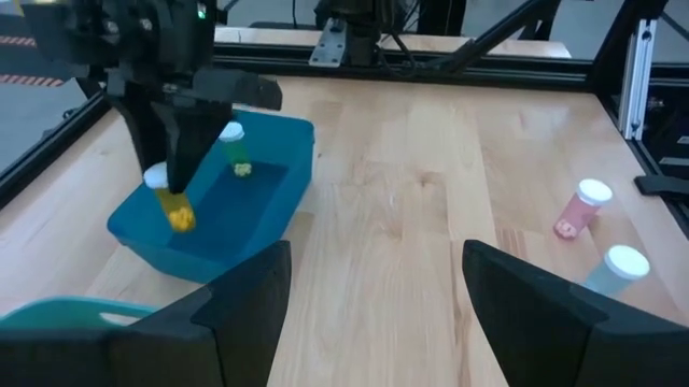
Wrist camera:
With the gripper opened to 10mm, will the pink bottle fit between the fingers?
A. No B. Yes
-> A
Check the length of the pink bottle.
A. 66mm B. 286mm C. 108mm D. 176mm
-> A
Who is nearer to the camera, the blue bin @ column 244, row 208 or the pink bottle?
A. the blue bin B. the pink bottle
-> B
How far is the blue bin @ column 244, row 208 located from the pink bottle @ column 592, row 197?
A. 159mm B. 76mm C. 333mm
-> C
